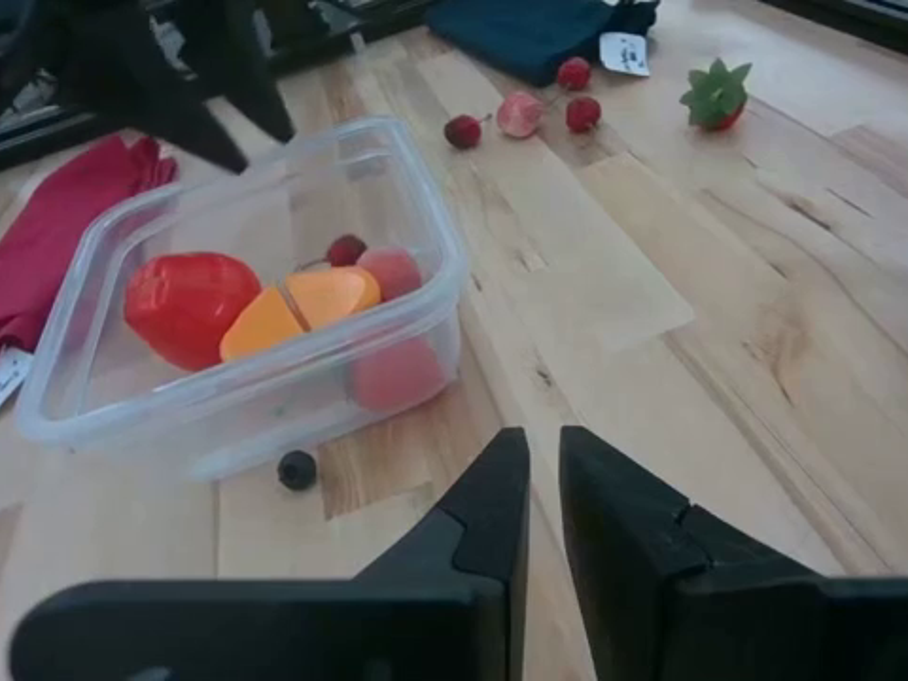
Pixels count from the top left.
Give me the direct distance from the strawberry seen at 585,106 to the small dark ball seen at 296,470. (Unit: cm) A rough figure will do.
approx. 29 cm
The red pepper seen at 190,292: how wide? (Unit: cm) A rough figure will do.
approx. 5 cm
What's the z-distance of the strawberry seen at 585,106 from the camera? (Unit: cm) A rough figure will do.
approx. 40 cm
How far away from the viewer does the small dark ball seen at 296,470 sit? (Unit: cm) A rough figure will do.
approx. 25 cm
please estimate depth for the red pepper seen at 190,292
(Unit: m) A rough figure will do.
approx. 0.28 m
